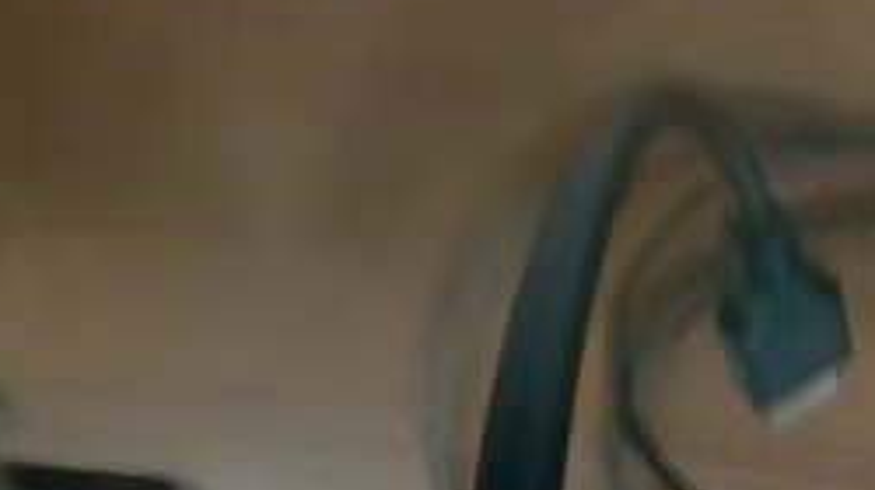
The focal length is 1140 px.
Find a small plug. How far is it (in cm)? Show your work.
Location: (785, 323)
Endpoints: (755, 237), (812, 406)
Apparent size = √((812 − 755)² + (406 − 237)²) = 178 px
Physical size ≈ 5.3 cm
Depth = focal length × physical size ÷ apparent size = 1140 × 5.3 ÷ 178 = 33.9 cm
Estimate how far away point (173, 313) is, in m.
0.441
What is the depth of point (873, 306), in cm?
33.0
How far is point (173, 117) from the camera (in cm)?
44.0
